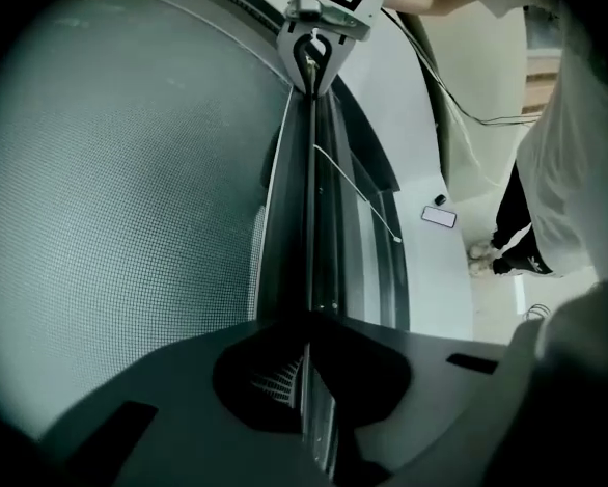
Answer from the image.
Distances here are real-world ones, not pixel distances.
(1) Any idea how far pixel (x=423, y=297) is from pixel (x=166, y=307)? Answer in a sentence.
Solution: I'd say 83.7 cm.
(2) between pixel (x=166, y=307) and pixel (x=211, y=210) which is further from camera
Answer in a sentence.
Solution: Pixel (x=211, y=210) is further.
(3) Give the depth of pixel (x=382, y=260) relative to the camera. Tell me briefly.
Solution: Roughly 68.9 cm.
